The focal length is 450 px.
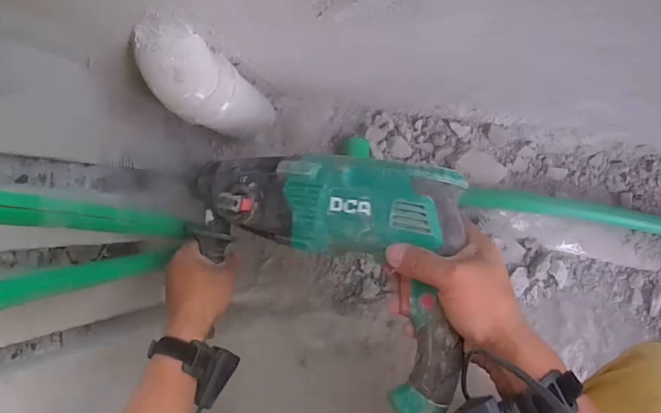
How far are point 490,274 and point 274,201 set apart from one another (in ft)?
0.686

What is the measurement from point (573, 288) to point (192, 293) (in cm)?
53.8

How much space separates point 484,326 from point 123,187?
1.610ft

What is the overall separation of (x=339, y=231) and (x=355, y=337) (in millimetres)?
263

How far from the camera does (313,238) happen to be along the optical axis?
39.6 centimetres

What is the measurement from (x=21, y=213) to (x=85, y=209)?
0.207 ft

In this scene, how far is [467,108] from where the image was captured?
575 millimetres

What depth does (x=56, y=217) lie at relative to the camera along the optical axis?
30.3 cm

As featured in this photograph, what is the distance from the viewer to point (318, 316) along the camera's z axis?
61.4cm

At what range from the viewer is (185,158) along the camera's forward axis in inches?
24.07

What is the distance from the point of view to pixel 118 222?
14.92 inches

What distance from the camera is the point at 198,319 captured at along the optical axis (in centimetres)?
42.5

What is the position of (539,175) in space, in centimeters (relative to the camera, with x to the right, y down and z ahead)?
(31.0, -5.9, 61.2)

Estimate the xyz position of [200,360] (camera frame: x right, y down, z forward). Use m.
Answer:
(-0.127, 0.151, 0.410)

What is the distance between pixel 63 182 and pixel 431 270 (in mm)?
434

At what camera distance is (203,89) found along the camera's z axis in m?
0.424

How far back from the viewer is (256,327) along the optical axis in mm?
630

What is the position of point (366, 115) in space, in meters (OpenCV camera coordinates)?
(0.055, -0.132, 0.640)
